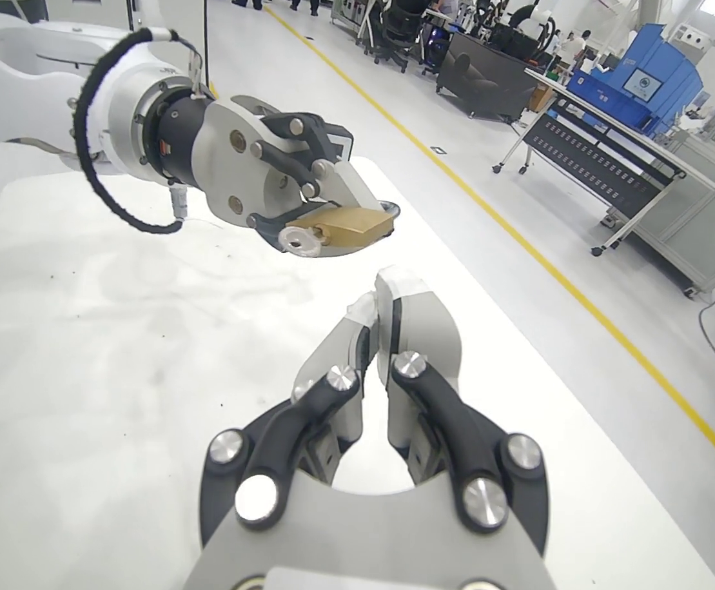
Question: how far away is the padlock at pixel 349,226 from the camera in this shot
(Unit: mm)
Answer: Looks like 166 millimeters.

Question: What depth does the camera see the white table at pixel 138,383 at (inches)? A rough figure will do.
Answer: It's about 11 inches away.

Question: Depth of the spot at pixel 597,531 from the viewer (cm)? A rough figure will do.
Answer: Estimated at 29 centimeters.

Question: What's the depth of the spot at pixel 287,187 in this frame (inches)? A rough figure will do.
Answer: That's 7 inches.

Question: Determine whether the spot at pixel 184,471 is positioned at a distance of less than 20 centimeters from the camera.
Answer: Nope

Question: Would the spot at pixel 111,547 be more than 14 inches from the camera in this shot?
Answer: Nope

